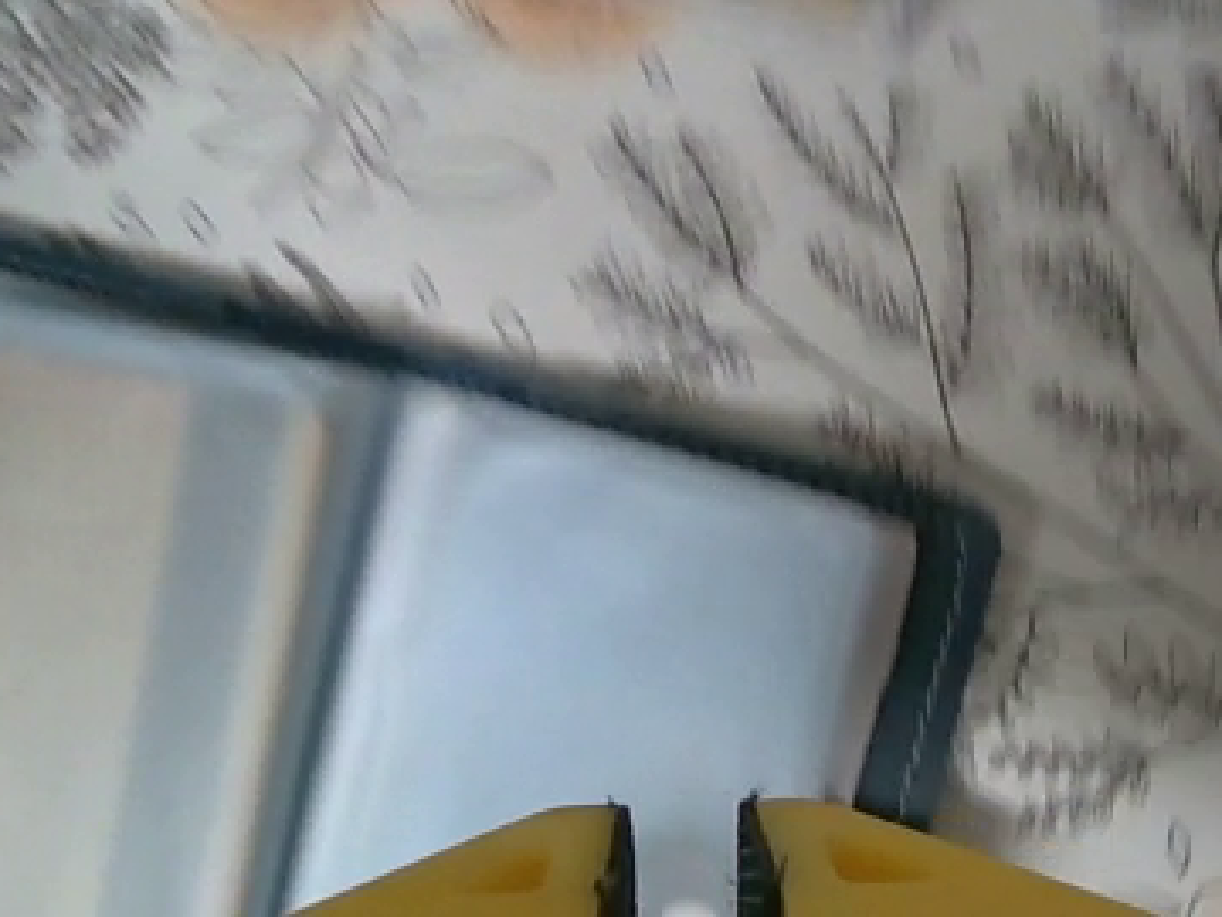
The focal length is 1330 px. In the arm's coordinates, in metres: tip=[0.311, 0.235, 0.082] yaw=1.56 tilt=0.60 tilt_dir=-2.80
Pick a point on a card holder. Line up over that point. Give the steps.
Card holder: at (198, 606)
Where the gripper would land: (797, 736)
Error right in the image: about -0.072 m
Error up in the image: about 0.014 m
Image right, in the arm's axes = (cos(yaw), sin(yaw)) = (cos(1.56), sin(1.56)) = (0.011, 1.000)
Image up, in the arm's axes = (-sin(yaw), cos(yaw)) = (-1.000, 0.011)
Move = error right * image right + error up * image up = -0.072 * (0.011, 1.000) + 0.014 * (-1.000, 0.011) = (-0.015, -0.072) m
Goal = tip + move = (0.311, 0.235) + (-0.015, -0.072) = (0.296, 0.163) m
Distance to move = sqrt((-0.015)^2 + (-0.072)^2) = 0.074 m
Lined up to begin with (within 0.02 m)? 0.074 >= 0.02, so no
